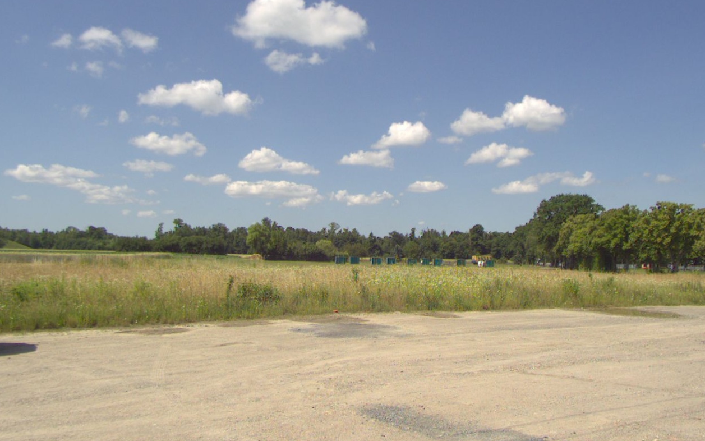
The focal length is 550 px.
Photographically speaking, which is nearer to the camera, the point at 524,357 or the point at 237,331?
the point at 524,357

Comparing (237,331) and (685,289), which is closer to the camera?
(237,331)

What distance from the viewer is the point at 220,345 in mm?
10057

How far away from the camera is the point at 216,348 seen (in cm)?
966

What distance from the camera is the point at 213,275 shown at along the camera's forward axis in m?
16.5

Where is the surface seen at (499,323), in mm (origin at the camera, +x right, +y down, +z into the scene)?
(3853, 2621, 14521)

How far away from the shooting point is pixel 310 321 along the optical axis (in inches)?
563

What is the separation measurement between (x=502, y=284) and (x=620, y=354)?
40.5 ft

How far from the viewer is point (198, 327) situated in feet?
40.8

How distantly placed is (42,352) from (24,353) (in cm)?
25

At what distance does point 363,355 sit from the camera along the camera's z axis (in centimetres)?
922

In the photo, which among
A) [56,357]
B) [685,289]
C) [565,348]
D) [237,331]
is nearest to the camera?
[56,357]

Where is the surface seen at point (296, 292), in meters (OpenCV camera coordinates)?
(-1.81, 2.24, 17.65)

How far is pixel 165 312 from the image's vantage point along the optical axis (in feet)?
46.1

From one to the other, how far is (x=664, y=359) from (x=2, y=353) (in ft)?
36.7

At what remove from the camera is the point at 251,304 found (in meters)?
15.8

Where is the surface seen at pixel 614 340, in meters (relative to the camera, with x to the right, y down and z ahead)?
(5.56, 2.46, 11.77)

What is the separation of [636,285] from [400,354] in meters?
22.3

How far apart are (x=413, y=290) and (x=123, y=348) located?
11978 millimetres

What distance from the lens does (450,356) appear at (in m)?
9.26

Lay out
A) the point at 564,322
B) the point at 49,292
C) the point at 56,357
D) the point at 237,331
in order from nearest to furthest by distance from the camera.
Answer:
the point at 56,357 → the point at 237,331 → the point at 49,292 → the point at 564,322

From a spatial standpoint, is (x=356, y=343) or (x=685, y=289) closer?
(x=356, y=343)

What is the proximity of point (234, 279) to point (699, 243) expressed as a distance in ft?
210
